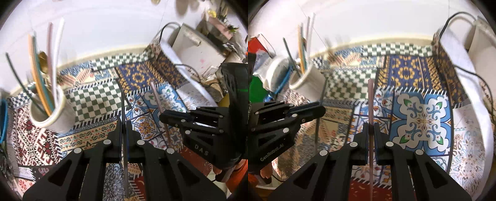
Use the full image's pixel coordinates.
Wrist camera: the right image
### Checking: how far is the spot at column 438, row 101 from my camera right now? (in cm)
16.3 cm.

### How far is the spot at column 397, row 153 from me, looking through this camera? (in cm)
6.5 cm.

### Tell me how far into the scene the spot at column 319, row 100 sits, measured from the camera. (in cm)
24.7 cm.

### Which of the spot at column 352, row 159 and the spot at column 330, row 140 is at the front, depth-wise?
The spot at column 352, row 159.

